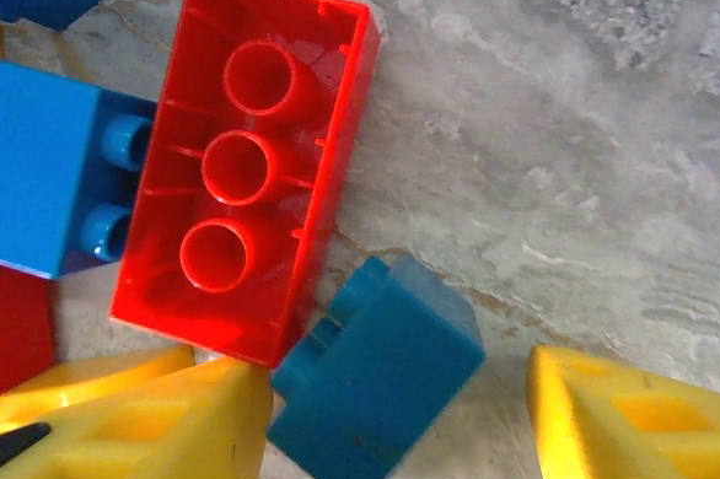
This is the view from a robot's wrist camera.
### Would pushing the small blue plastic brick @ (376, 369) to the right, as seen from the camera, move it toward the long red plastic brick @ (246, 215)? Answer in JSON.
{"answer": "no"}

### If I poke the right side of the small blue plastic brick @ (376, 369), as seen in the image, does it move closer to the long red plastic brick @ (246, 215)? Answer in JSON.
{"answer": "yes"}

